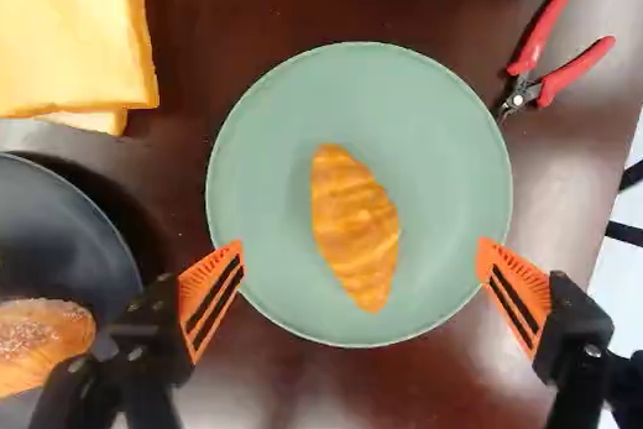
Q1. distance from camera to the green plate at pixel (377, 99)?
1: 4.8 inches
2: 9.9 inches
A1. 2

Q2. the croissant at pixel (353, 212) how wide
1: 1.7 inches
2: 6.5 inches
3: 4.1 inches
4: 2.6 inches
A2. 4

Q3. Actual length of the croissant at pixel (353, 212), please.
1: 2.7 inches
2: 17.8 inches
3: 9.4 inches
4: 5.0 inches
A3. 4

